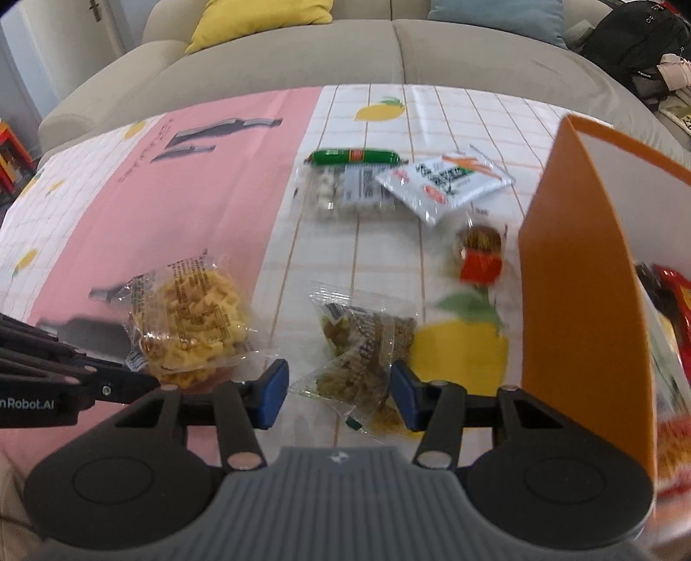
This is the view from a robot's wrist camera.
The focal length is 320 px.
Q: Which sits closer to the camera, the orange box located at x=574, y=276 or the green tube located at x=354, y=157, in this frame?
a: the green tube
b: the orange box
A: b
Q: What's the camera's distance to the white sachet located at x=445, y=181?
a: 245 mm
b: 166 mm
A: a
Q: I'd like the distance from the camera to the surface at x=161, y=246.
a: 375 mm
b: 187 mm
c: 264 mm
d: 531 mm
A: c
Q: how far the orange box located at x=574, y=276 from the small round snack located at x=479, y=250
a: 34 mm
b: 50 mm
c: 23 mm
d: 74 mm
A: d
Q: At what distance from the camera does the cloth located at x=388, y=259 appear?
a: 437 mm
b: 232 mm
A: b
